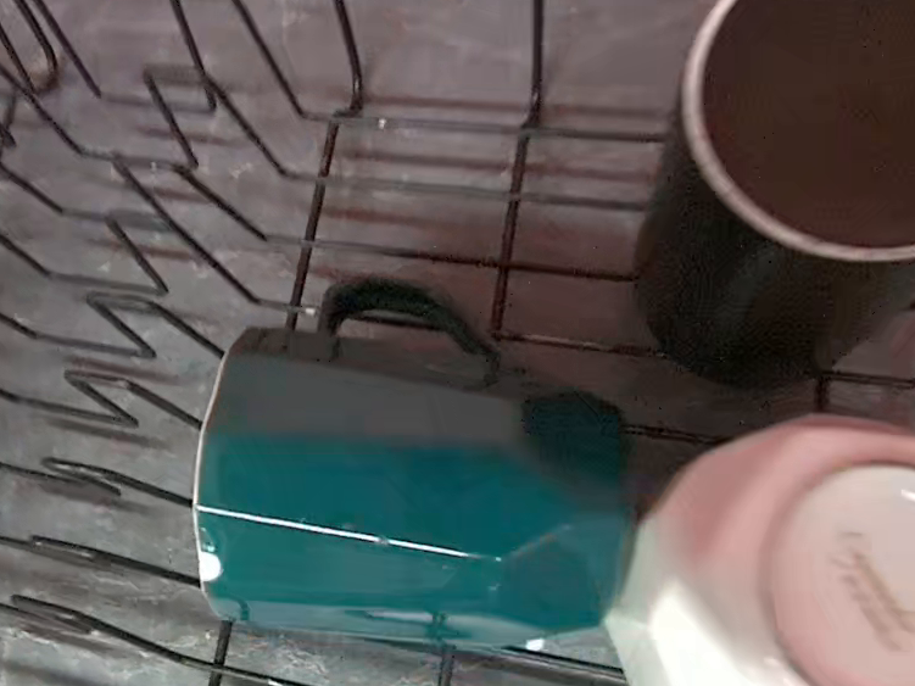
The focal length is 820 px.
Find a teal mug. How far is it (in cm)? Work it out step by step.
Location: (412, 497)
Edge pixels: (200, 441), (622, 480)
Size in pixels = sqrt((622 - 200)^2 + (480 - 441)^2) = 424 px
Physical size ≈ 10.9 cm
Distance = focal length * physical size / size in pixels = 820 * 10.9 / 424 = 21.1 cm
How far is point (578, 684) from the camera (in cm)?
28.7
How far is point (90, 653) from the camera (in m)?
0.326
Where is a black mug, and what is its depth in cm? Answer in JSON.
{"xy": [875, 71], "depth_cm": 19.1}
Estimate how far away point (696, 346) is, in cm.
26.4
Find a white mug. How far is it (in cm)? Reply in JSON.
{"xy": [842, 619], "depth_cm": 15.3}
